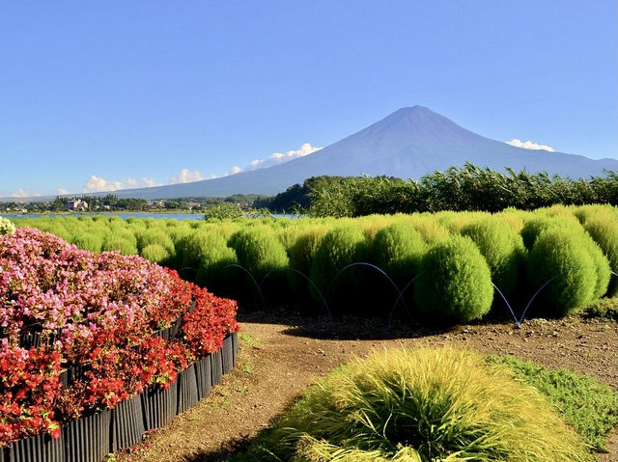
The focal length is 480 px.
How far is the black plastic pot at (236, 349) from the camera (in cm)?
488.9
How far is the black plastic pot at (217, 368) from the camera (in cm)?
434.4
